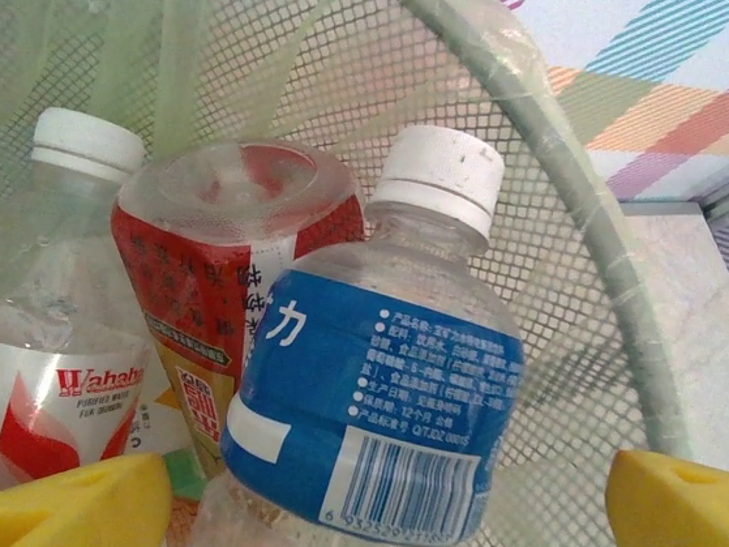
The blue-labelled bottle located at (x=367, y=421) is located 1cm from the end effector's fingertips.
